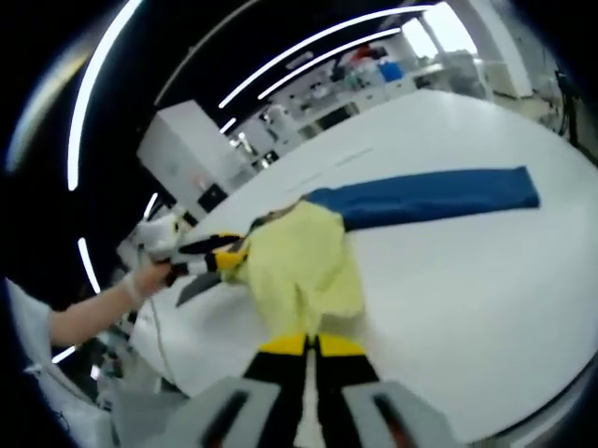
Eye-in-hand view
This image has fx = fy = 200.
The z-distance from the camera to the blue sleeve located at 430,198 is 22.6 cm.
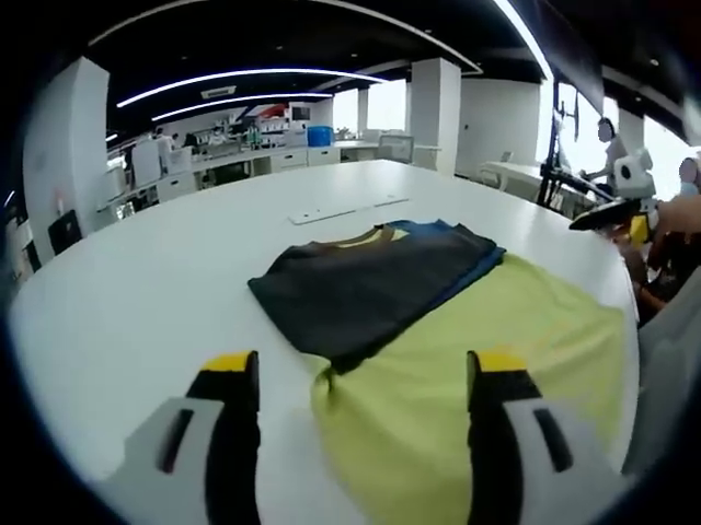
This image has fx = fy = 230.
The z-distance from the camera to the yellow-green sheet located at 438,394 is 13.9 cm.
